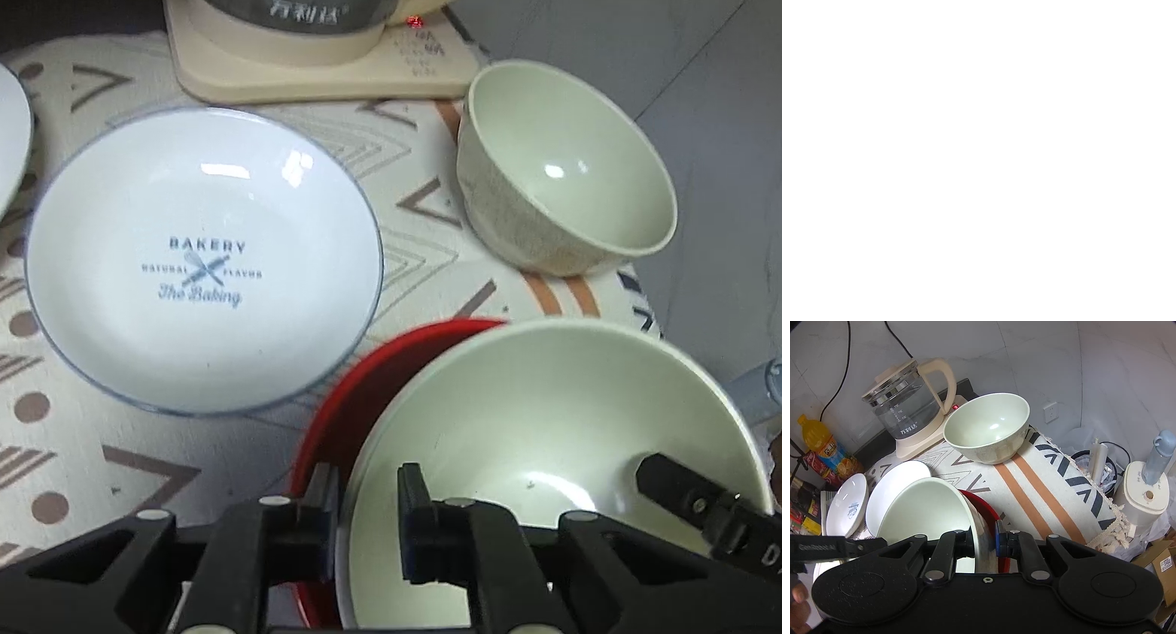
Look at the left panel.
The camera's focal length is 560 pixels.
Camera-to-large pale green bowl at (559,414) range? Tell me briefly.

About 0.202 m from the camera.

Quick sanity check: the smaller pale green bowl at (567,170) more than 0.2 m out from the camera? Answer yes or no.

Yes

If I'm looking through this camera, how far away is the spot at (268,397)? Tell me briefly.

Somewhere near 0.240 m.

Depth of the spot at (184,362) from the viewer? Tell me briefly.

The spot at (184,362) sits about 0.249 m away.

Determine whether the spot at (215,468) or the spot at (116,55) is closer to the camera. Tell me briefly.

The spot at (215,468) is the nearer one.

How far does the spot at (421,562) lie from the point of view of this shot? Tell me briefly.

Roughly 0.102 m from the viewpoint.

